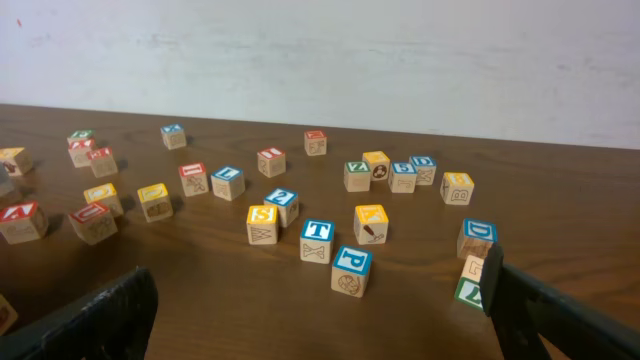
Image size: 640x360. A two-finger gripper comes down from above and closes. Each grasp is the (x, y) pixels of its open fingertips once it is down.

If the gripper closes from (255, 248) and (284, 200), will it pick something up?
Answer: Yes

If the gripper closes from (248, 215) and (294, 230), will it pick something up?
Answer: Yes

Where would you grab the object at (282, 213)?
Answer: [[244, 218], [300, 227]]

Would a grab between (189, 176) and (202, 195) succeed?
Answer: Yes

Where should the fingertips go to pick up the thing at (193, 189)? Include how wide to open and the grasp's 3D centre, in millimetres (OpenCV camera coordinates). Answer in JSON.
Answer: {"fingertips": [[174, 189], [215, 181]], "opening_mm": 51, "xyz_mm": [-161, 9, 429]}

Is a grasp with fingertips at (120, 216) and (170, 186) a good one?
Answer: No

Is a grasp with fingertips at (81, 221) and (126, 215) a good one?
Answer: Yes

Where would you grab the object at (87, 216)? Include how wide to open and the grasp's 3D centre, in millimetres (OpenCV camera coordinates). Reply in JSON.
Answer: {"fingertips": [[67, 238], [130, 204]], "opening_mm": 72, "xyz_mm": [-244, 47, 365]}

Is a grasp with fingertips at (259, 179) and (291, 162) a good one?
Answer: Yes

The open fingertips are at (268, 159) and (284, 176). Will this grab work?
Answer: Yes

